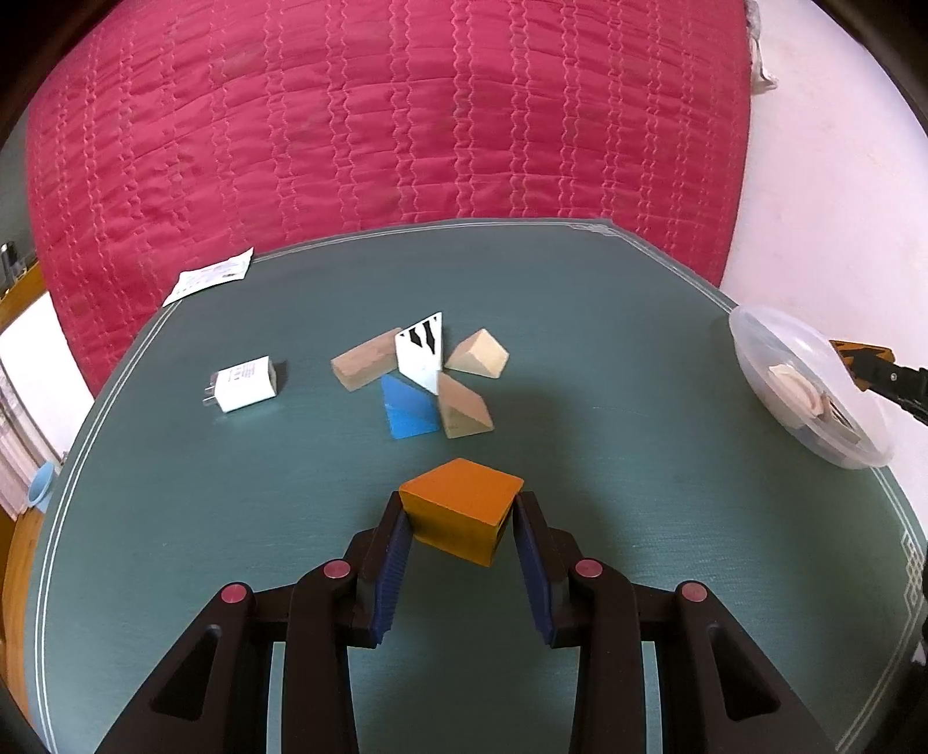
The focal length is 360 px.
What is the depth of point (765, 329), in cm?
29.2
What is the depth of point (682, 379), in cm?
24.6
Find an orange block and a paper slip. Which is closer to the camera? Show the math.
Orange block: at (459, 503), depth ≈ 9.8 cm
Paper slip: at (227, 271), depth ≈ 41.9 cm
Depths: 9.8 < 41.9
Answer: orange block
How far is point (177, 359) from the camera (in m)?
0.273
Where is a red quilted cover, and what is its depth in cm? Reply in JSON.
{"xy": [430, 126], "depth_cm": 44.8}
